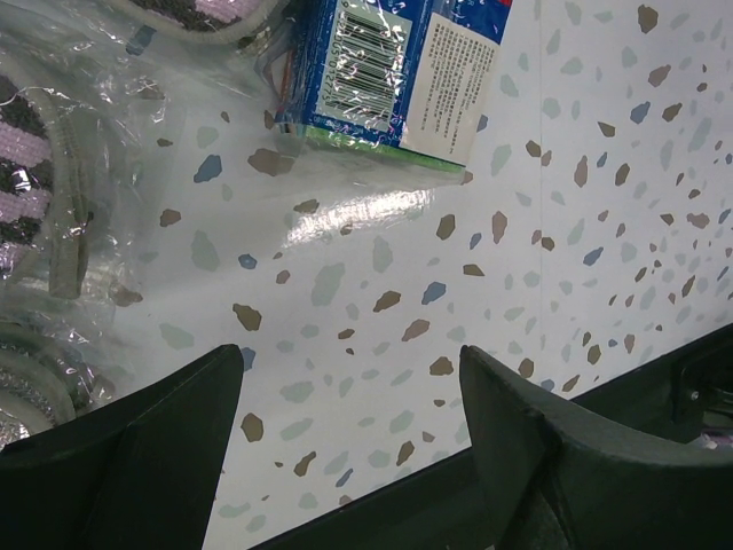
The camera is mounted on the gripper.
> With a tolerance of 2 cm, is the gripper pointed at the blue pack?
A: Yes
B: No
B
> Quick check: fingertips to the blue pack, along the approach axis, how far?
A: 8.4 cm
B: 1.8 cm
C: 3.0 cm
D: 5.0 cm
A
